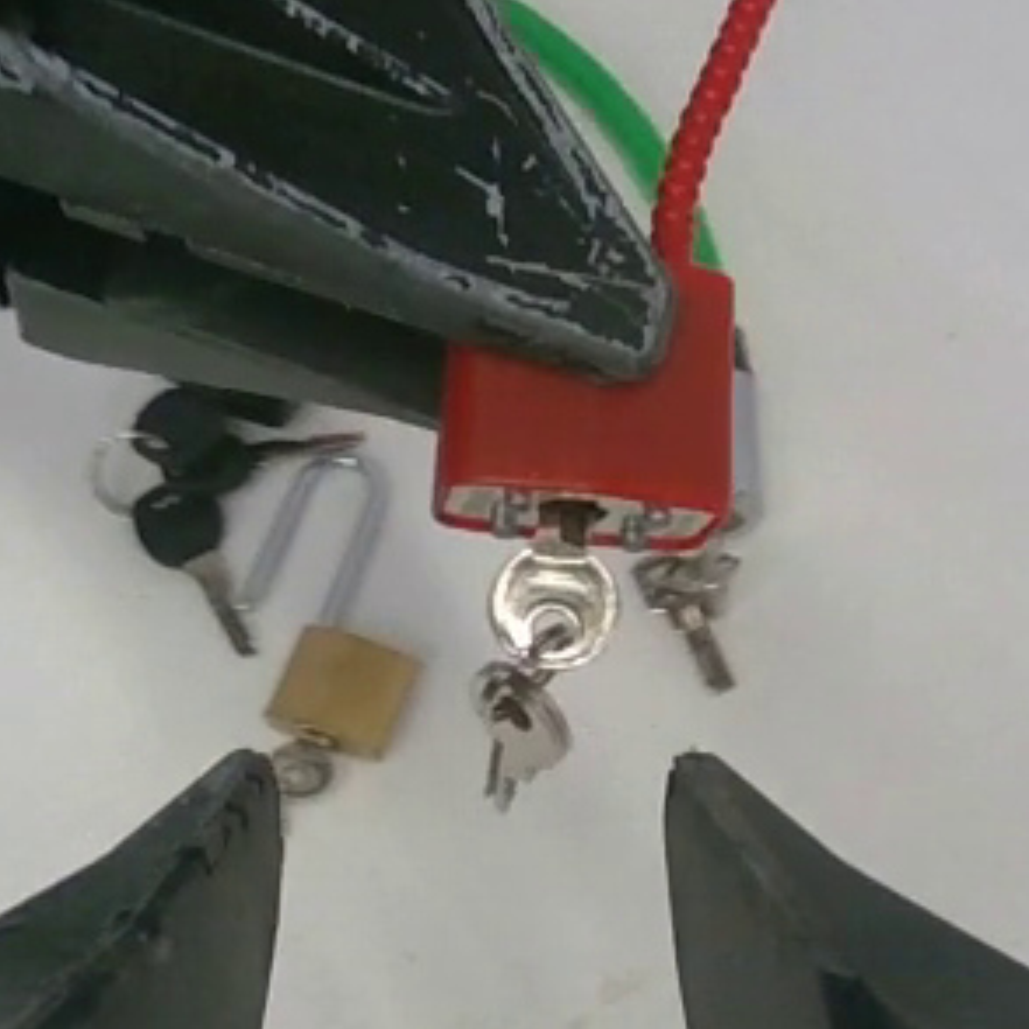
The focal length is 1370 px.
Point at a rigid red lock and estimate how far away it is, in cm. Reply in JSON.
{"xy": [533, 435], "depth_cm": 15.1}
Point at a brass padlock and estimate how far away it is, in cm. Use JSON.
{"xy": [348, 684], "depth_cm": 32.6}
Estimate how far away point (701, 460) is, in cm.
15.4
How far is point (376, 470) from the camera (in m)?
0.36
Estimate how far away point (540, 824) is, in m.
0.33
